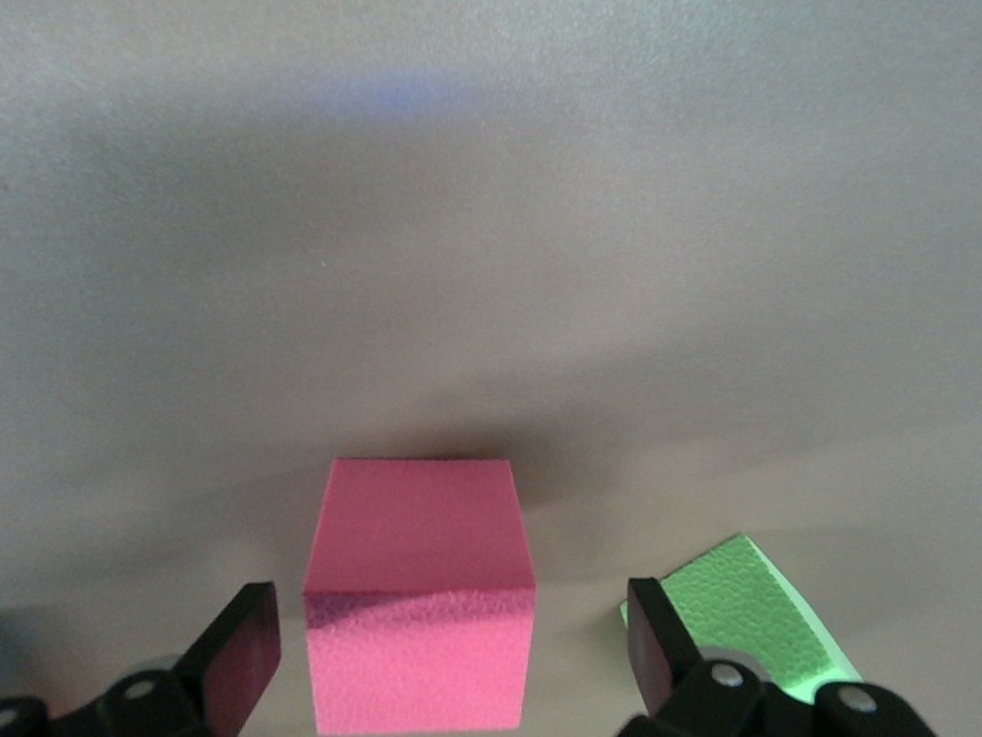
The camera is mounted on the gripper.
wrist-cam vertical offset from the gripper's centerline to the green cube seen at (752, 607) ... Down by 1.1 inches.
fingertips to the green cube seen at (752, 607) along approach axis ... 1.5 inches.
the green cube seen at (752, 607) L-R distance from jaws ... Right by 4.0 inches.
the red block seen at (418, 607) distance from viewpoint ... 6.0 inches.
